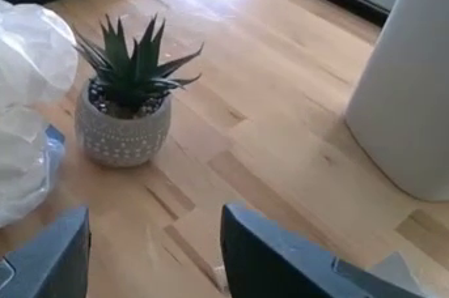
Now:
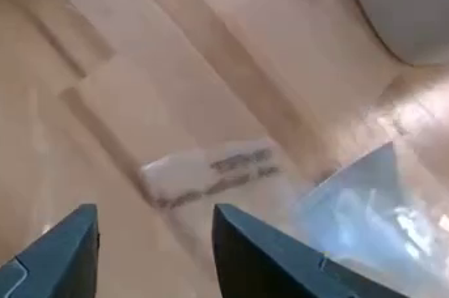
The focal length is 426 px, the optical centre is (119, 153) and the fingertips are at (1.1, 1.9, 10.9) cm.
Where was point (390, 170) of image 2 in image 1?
[402, 269]
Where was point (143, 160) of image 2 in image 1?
[213, 264]
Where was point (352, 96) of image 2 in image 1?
[373, 223]
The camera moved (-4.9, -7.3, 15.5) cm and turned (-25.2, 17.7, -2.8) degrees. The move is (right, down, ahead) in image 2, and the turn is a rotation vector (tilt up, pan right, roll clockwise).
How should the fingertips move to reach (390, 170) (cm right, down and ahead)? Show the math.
Same point in image 1: (402, 269)
Lens distortion: small
Without the rotation = (402, 269) rotated by (25.2, -17.7, 2.8) degrees = (235, 83)
Disparity in x = 235 - 390 = -155 px
Pixels from centre = 235 - 119 = 116 px
Depth = (focal length × move right - pixels from centre × move ahead) / disparity = (426 × (-4.9) - 116 × 15.5) / (-155) = (-2087.4 - 1798) / (-155) = -3885.4 / (-155) = 25.1 cm
Right of the camera ≈ 16.2 cm
Down from the camera ≈ 1.0 cm
Offset = (right, down, depth) - fingertips = (16.2, 1.0, 25.1) - (1.1, 1.9, 10.9) = (15.1, -0.9, 14.2) cm
Would closing now pinch that exact spot? no
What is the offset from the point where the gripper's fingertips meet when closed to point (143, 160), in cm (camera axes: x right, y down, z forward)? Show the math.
Same point in image 1: (213, 264)
Lens distortion: small
Without the rotation = (213, 264) rotated by (25.2, -17.7, 2.8) degrees = (77, 73)
Disparity in y = 73 - 160 = -87 px
Pixels from centre = 73 - 153 = -80 px
Depth = (focal length × move down - pixels from centre × move ahead) / disparity = (426 × (-7.3) - (-80) × 15.5) / (-87) = (-3109.8 - (-1240)) / (-87) = -1869.8 / (-87) = 21.5 cm
Right of the camera = (x - centre x) × depth / focal length = (143 - 119) × 21.5 / 426 = 1.2 cm
Down from the camera = (y - centre y) × depth / focal length = (160 - 153) × 21.5 / 426 = 0.4 cm
Offset = (right, down, depth) - fingertips = (1.2, 0.4, 21.5) - (1.1, 1.9, 10.9) = (0.1, -1.5, 10.6) cm
Would closing now pinch that exact spot? no
